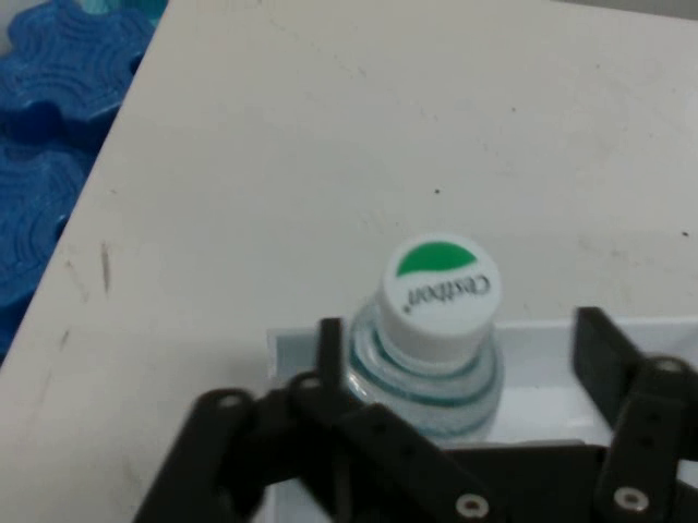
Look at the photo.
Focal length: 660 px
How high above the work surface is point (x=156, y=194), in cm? 0.0 centimetres.
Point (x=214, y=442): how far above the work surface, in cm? 21.3 centimetres.
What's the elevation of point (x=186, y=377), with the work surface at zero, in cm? 0.0 centimetres.
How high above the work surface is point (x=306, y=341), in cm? 7.8 centimetres.
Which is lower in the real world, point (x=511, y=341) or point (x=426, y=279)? Point (x=511, y=341).
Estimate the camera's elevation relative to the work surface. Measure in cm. 33.6 centimetres.
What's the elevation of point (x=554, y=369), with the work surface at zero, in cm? 3.0 centimetres.
